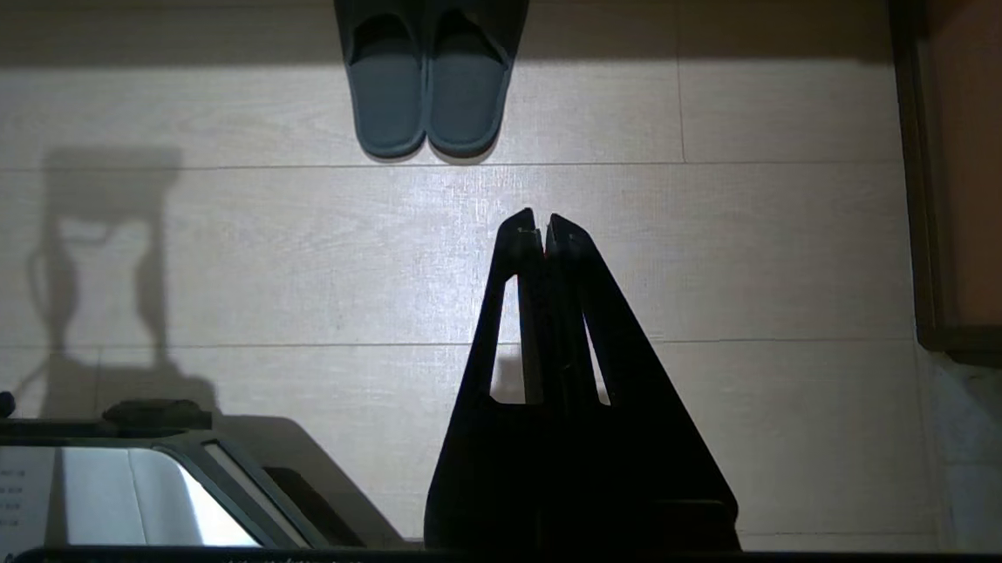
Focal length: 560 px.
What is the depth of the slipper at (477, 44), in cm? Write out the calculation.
Physical size ≈ 10.1 cm
Edge pixels: (426, 35), (515, 52)
Apparent size = √((515 − 426)² + (52 − 35)²) = 91 px
Distance from the camera = focal length × physical size ÷ apparent size = 560 × 10.1 ÷ 91 = 62.2 cm
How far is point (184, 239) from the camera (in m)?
0.616
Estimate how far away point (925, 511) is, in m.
0.576
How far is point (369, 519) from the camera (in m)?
0.574
